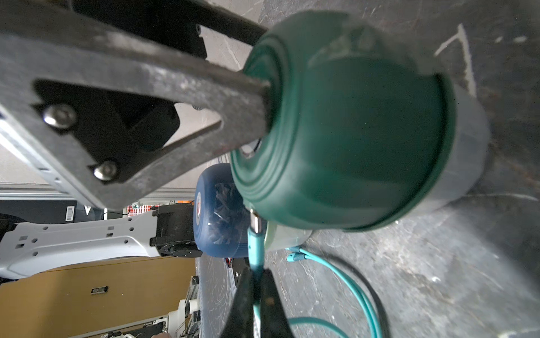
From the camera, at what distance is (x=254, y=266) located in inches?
3.34

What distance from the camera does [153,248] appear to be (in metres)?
0.32

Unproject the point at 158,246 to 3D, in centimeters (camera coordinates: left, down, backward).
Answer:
(17.2, 12.1, -32.1)

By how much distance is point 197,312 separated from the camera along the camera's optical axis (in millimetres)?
684

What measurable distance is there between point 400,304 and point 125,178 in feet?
0.57

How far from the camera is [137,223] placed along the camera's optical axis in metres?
0.33

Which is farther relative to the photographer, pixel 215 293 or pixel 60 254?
pixel 215 293

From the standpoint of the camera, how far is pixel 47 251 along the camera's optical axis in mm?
282

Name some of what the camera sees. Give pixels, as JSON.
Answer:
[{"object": "teal charging cable", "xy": [254, 248]}, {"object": "dark green grinder", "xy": [350, 132]}]

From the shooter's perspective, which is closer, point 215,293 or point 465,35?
point 465,35

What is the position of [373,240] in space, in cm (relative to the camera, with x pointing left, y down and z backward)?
(-8.6, 5.0, -14.3)

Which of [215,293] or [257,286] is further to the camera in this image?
[215,293]

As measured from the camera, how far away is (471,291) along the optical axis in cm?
9.7

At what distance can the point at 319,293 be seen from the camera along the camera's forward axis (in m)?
0.19

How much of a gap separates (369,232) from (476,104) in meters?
0.10

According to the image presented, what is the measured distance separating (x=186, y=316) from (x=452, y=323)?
97.7 centimetres

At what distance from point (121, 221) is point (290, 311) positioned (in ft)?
1.00

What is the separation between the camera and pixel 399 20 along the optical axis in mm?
136
